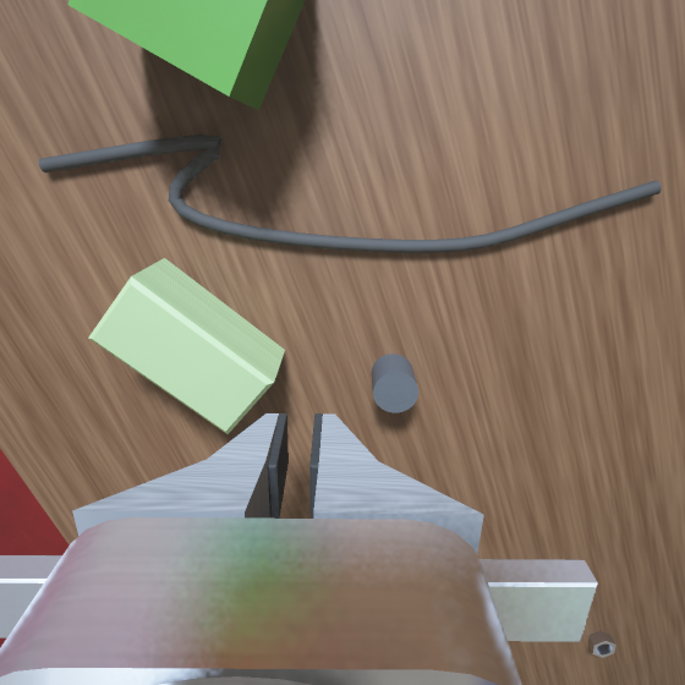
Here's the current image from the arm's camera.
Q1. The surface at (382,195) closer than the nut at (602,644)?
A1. yes

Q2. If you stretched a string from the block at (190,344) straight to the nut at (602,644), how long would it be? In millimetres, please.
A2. 223 millimetres

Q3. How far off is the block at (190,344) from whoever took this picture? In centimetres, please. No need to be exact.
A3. 14 centimetres

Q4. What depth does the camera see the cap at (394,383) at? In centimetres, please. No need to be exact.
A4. 16 centimetres

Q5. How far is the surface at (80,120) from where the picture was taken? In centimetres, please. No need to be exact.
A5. 15 centimetres

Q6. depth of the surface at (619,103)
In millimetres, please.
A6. 141 millimetres

